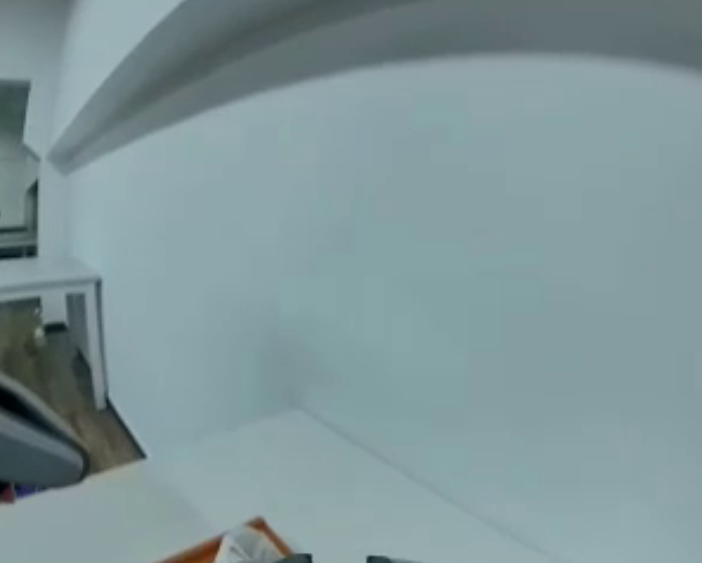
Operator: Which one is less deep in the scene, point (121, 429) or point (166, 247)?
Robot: Point (166, 247).
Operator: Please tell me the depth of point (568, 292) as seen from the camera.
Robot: ~35.7 cm.
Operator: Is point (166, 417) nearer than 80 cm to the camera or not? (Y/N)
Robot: N.
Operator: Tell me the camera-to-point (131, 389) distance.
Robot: ~136.1 cm.
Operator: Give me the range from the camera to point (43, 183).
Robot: ~258.1 cm.
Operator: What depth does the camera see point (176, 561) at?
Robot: ~18.9 cm.
